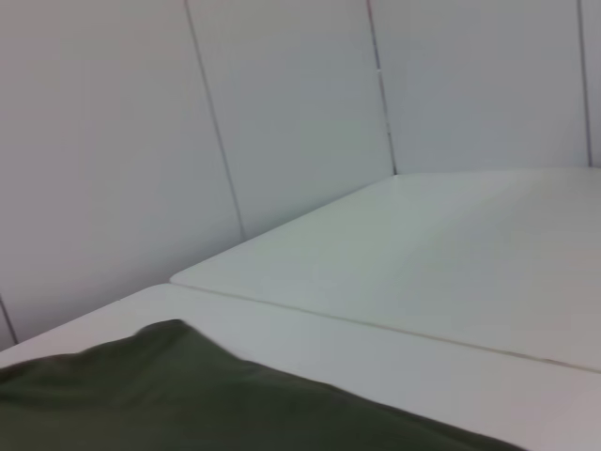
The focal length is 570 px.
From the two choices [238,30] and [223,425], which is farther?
[238,30]

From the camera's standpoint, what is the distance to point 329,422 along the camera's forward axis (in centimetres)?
41.5

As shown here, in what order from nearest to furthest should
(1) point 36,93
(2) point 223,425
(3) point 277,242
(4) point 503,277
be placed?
(2) point 223,425 < (4) point 503,277 < (1) point 36,93 < (3) point 277,242

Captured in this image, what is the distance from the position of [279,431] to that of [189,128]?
0.622 metres

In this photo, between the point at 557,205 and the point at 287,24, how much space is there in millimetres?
558

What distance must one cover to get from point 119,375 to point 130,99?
460mm

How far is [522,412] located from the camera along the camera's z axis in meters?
0.380

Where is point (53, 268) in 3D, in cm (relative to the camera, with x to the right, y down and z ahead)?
(-35.8, 5.9, 81.4)

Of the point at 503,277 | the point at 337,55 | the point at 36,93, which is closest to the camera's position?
the point at 503,277

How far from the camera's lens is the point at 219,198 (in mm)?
978

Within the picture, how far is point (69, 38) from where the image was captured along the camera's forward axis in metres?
0.796

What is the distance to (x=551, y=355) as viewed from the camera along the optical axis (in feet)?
1.434

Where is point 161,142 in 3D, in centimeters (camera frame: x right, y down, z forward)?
(-22.7, -13.3, 90.0)

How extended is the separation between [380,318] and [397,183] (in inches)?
25.24

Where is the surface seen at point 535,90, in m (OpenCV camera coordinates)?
(0.385, -0.228, 0.961)

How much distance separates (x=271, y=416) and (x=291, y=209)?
0.672m

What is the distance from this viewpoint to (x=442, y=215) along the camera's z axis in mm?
881

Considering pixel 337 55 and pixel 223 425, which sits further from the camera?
pixel 337 55

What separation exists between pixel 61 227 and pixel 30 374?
0.887ft

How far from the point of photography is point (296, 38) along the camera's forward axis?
1047 millimetres

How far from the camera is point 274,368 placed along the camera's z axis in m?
0.512

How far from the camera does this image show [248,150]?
1.007 metres

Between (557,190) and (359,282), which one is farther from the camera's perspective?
(557,190)
